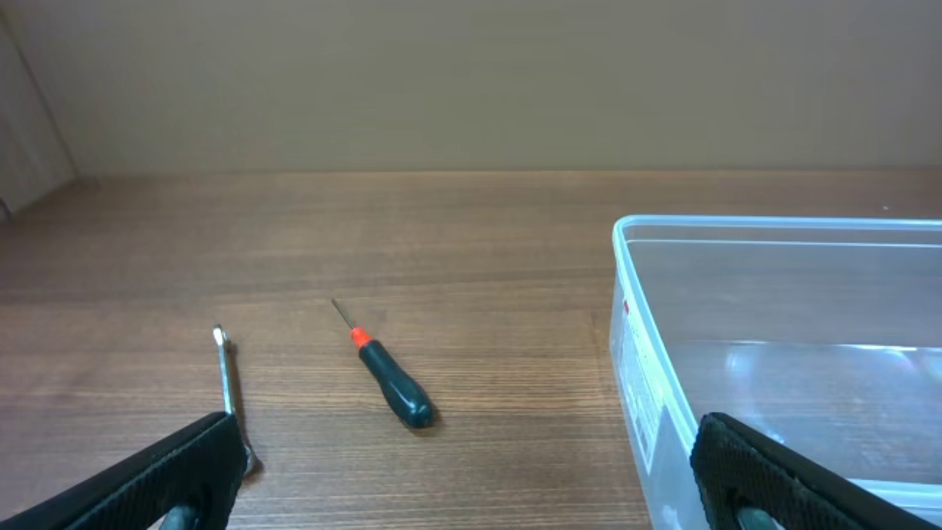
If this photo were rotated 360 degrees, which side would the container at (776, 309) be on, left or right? right
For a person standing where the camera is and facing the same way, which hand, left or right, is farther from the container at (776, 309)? left
